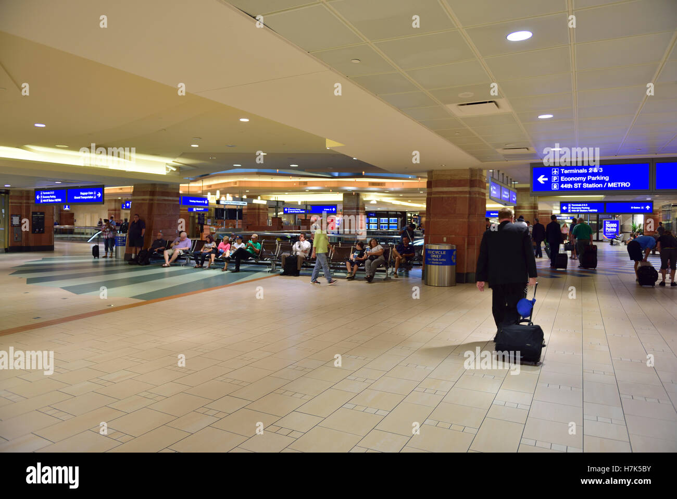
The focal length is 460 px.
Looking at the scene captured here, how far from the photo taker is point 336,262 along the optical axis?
44.0 feet

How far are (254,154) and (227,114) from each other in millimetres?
5632

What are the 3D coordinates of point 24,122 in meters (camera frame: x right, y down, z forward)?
(-6.18, -2.49, 8.97)

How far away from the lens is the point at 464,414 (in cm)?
370

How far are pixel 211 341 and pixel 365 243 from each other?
10.9m

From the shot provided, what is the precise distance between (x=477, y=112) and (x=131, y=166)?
13.0 meters

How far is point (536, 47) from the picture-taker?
4297 mm

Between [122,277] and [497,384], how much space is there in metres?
11.0

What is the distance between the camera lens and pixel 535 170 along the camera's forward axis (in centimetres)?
941

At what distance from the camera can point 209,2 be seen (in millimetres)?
3459

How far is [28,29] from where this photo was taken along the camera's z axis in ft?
12.4

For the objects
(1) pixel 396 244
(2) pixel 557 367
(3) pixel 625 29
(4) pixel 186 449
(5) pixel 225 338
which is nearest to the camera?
(4) pixel 186 449

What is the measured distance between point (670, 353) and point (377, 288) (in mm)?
6354

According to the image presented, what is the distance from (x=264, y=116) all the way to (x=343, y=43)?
283cm

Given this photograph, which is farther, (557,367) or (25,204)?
(25,204)

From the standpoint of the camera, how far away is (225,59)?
180 inches

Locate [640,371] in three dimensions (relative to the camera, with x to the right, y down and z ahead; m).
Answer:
(3.21, 1.30, 4.85)

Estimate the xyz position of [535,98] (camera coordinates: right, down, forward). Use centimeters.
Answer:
(257, -197, 594)

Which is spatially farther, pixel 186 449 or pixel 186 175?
pixel 186 175

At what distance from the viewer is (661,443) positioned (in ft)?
10.5

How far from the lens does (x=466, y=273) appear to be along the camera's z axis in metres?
12.6

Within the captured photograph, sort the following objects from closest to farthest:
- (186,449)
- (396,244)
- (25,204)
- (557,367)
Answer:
(186,449) → (557,367) → (396,244) → (25,204)

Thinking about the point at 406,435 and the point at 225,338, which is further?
the point at 225,338
